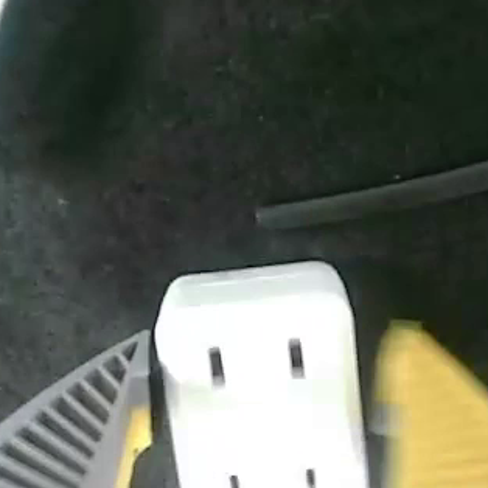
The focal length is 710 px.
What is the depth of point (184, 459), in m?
0.108
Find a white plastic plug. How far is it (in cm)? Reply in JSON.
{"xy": [255, 344], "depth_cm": 10.3}
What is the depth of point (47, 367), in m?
0.135
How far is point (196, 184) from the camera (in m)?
0.123
